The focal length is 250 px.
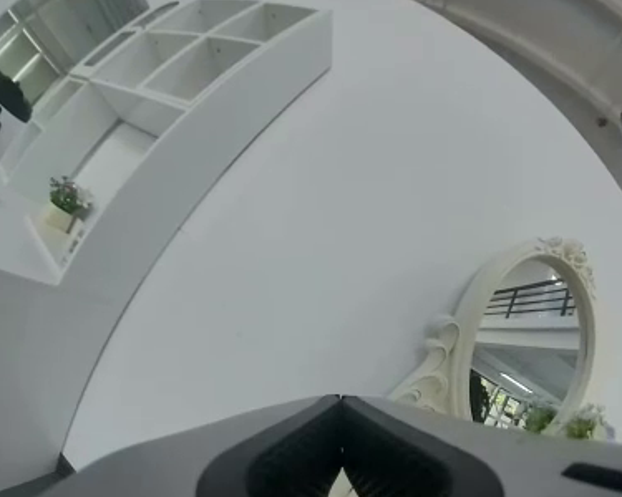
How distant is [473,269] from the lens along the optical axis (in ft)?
2.03

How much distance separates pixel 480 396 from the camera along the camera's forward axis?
1.583 ft

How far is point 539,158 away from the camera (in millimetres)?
745

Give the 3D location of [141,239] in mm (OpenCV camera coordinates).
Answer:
(-453, -31, 618)

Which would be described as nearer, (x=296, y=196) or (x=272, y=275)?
(x=272, y=275)

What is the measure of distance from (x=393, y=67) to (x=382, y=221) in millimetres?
778

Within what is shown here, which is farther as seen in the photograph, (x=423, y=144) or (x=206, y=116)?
(x=423, y=144)

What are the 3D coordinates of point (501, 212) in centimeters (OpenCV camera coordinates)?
(60.8, -12.8, 67.3)

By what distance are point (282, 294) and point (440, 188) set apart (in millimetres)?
572

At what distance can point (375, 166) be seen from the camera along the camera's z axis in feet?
2.47

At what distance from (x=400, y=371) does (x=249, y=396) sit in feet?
1.25

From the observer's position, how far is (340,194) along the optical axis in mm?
726

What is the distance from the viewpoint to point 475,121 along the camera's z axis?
0.81 metres

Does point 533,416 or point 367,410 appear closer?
point 367,410

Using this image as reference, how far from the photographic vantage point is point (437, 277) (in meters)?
0.62

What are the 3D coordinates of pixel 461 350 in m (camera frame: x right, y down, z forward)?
(0.334, 0.225, 0.468)

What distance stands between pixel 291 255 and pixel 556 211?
94.9 centimetres

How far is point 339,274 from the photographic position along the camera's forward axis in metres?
0.65

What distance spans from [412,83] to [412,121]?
244 mm

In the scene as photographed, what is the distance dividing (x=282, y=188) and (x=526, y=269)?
2.500ft

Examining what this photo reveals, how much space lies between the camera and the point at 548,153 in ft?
2.47
